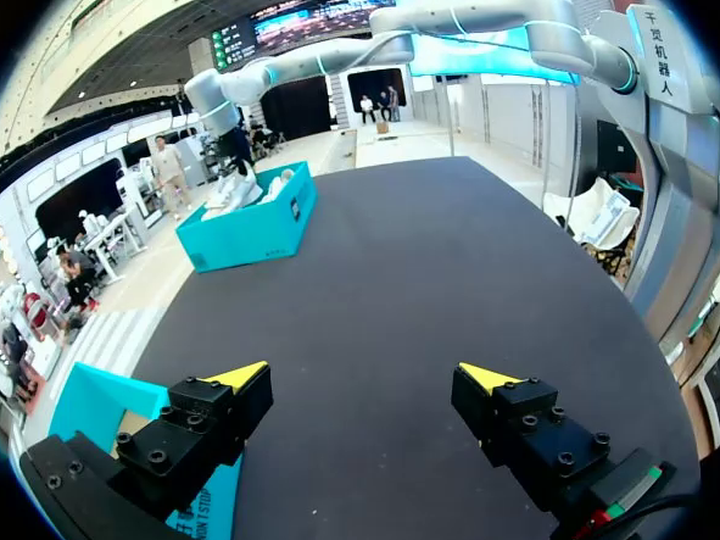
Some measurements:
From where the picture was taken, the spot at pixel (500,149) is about 3962 mm away.
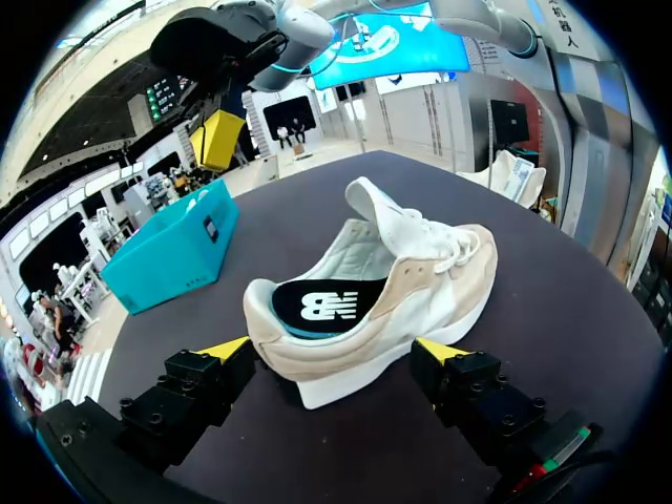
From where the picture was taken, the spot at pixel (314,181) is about 749 mm away.
